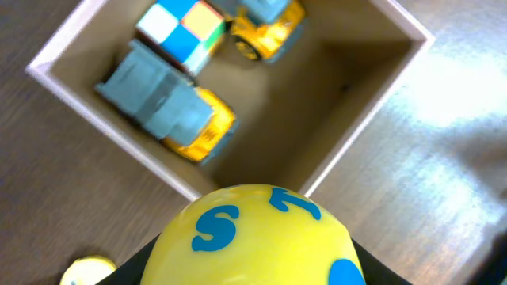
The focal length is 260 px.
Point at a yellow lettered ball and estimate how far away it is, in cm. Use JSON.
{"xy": [252, 236], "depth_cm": 6.2}
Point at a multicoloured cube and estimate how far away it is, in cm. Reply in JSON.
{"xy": [182, 24], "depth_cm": 21.1}
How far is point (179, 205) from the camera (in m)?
0.265
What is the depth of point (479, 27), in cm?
28.4
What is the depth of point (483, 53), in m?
0.285
